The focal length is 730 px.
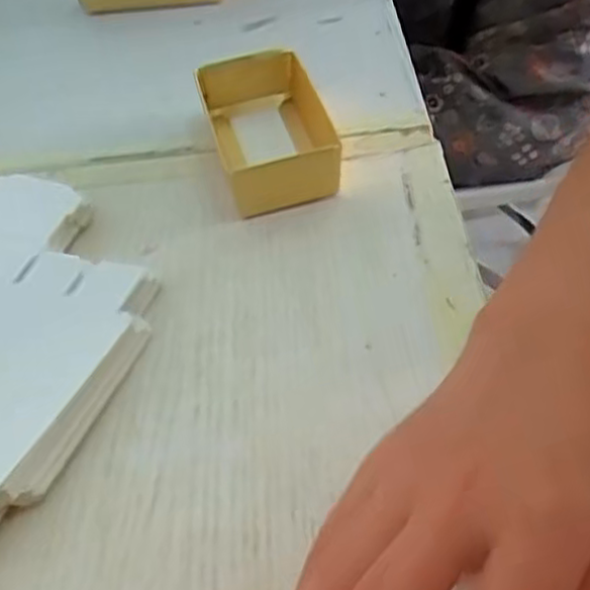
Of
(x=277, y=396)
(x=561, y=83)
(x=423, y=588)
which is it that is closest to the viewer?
(x=423, y=588)

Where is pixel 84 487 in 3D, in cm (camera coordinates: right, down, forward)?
(-8.0, 7.4, 28.1)

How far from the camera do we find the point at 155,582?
25.1 cm

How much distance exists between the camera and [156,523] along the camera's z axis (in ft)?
0.880

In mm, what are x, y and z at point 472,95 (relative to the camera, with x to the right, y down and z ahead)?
(207, -231, 862)

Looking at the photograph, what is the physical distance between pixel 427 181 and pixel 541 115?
508 mm

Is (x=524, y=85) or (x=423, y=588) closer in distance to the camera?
(x=423, y=588)

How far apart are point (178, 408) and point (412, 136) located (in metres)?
0.228

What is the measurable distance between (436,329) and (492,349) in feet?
0.311

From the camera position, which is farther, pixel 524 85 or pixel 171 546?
pixel 524 85

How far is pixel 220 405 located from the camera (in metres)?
0.306

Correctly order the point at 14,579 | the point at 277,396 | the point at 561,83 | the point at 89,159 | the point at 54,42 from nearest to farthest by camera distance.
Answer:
the point at 14,579 < the point at 277,396 < the point at 89,159 < the point at 54,42 < the point at 561,83

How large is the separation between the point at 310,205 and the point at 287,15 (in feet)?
0.826

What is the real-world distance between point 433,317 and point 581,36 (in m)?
0.648

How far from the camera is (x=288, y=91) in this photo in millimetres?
478

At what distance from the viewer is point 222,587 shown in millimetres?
247

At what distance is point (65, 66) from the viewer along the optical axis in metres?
0.619

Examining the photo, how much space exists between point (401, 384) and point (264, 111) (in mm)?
245

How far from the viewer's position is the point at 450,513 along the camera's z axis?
171 millimetres

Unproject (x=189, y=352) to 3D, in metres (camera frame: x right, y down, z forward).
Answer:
(-0.047, 0.026, 0.332)

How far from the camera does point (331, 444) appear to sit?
0.288 meters

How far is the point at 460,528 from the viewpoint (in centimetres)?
16.8

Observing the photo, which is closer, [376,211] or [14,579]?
[14,579]
